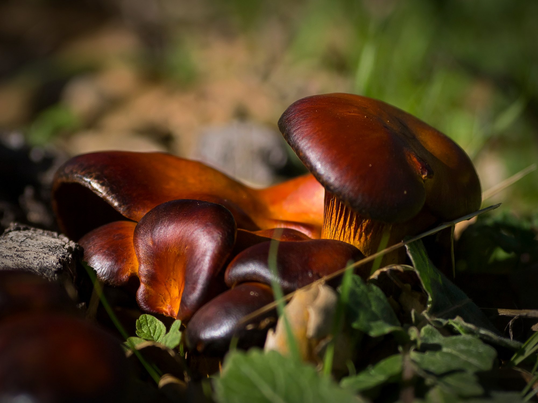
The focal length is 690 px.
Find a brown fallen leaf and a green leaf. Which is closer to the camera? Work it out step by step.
Brown fallen leaf: at (305, 321), depth ≈ 20.8 cm
Green leaf: at (444, 291), depth ≈ 24.0 cm
Compare the depths: 20.8 < 24.0
Answer: brown fallen leaf
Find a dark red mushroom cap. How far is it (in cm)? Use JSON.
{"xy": [170, 181], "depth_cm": 27.3}
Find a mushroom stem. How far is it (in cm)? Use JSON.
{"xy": [357, 229], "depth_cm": 24.9}
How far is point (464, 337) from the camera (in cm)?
21.6
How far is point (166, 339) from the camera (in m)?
0.227
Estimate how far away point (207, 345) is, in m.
0.211
